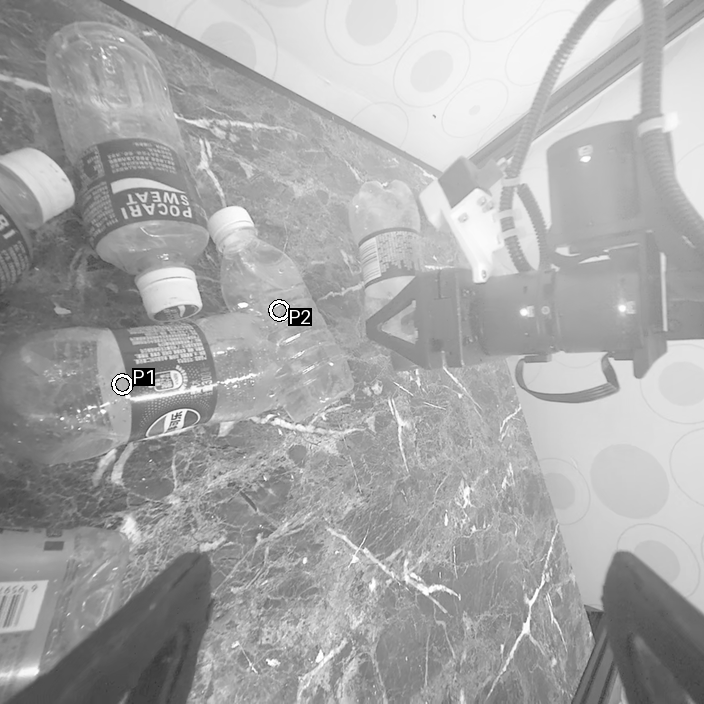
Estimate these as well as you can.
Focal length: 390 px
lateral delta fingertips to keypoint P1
13.2 centimeters to the left
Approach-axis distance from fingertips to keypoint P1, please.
About 10.0 centimeters
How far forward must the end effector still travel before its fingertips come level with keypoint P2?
About 20.0 centimeters
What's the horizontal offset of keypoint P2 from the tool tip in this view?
8.6 centimeters to the left
